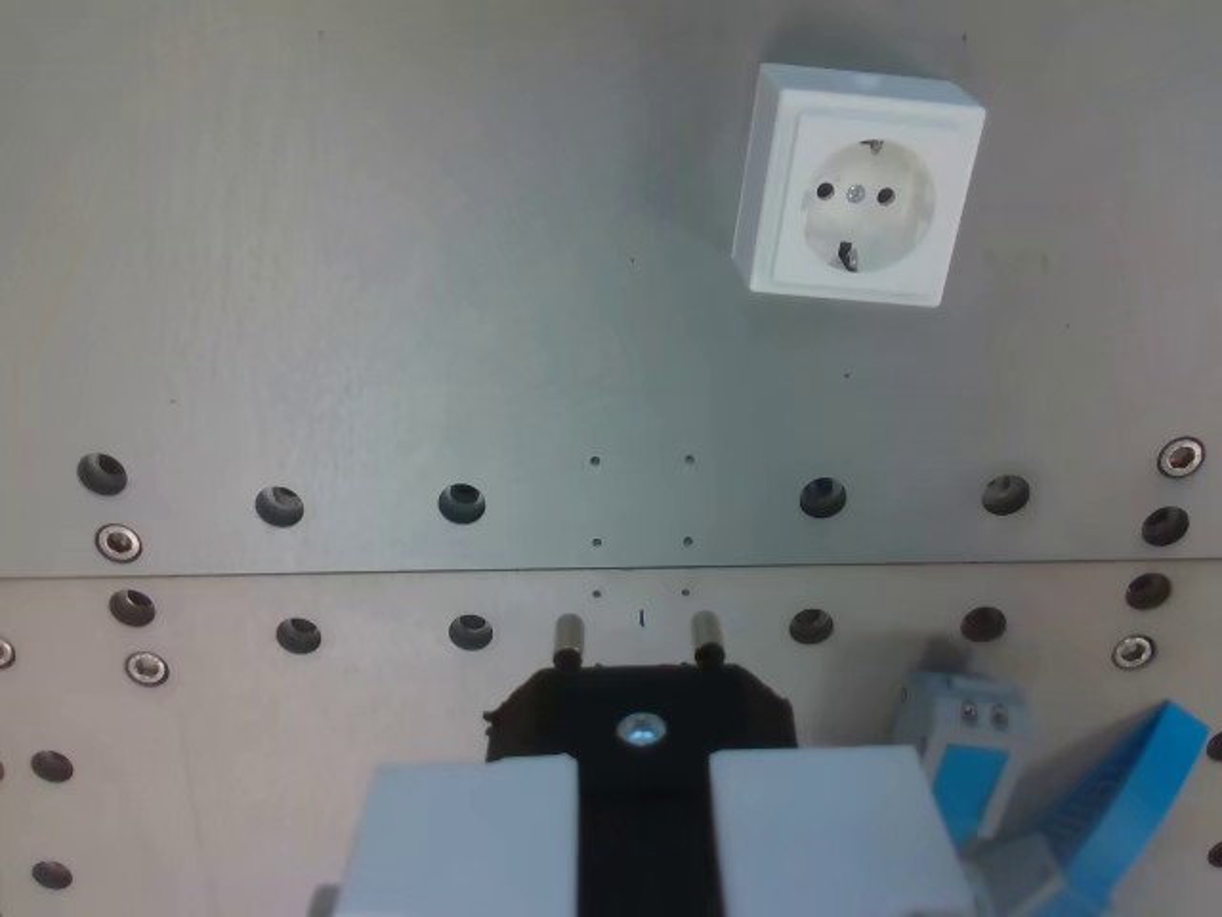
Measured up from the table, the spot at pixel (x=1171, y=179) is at 0 mm.
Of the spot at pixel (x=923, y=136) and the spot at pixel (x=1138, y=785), the spot at pixel (x=923, y=136) is higher.
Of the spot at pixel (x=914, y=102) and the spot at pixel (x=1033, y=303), the spot at pixel (x=1033, y=303) is lower.
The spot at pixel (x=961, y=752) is 42 mm above the table.
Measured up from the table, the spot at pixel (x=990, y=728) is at 39 mm.
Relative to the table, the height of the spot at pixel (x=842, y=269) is 51 mm.
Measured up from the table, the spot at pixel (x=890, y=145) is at 49 mm.
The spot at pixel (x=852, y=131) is 53 mm above the table.
